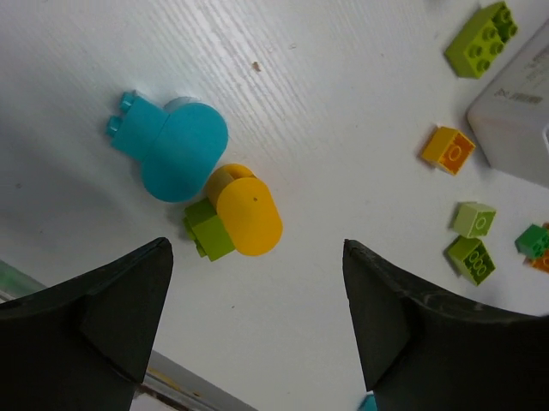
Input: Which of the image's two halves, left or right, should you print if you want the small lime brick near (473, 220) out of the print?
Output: Left.
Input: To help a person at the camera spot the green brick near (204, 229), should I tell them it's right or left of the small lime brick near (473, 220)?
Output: Left.
